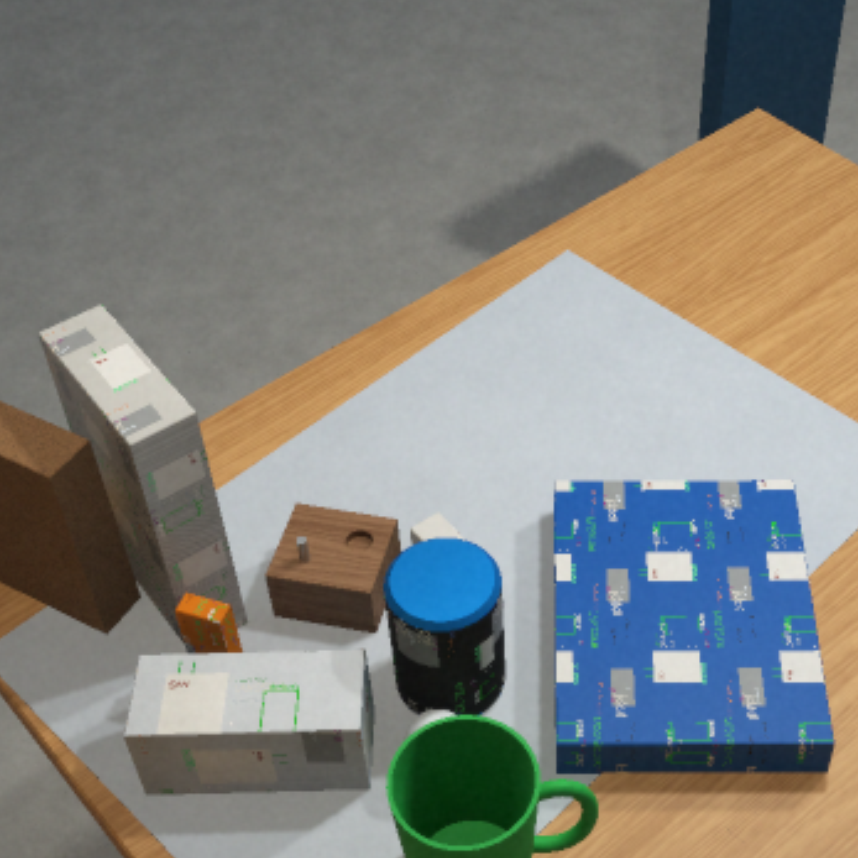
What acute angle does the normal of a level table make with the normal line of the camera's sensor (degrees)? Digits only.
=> 44
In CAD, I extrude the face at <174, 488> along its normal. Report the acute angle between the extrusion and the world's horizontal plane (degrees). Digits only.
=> 0
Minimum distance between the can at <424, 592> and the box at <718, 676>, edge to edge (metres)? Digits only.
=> 0.033
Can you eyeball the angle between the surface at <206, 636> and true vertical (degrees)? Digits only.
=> 0
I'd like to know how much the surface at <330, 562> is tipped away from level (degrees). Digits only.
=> 0
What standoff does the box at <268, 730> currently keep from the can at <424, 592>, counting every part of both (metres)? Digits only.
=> 0.018
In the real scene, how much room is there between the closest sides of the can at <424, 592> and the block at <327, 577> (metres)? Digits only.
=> 0.029
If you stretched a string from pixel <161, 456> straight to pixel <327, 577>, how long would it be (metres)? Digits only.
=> 0.167
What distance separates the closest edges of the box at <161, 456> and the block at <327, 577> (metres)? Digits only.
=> 0.018
